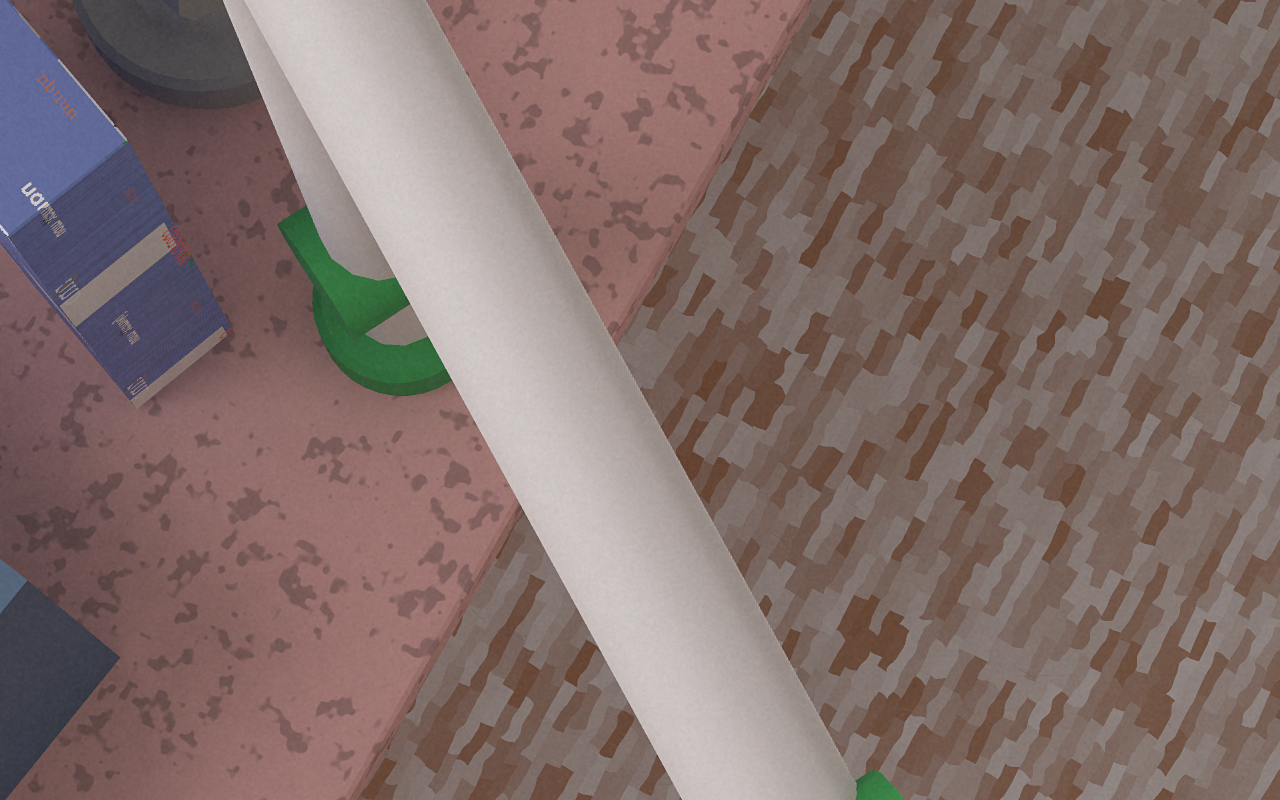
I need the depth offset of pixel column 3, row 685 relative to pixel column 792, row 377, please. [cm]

-85

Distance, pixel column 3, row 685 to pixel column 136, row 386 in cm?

18

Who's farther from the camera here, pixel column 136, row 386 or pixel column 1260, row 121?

pixel column 1260, row 121

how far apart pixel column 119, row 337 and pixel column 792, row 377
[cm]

85

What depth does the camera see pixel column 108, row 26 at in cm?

148

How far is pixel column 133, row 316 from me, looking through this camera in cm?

136

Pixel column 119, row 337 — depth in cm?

137

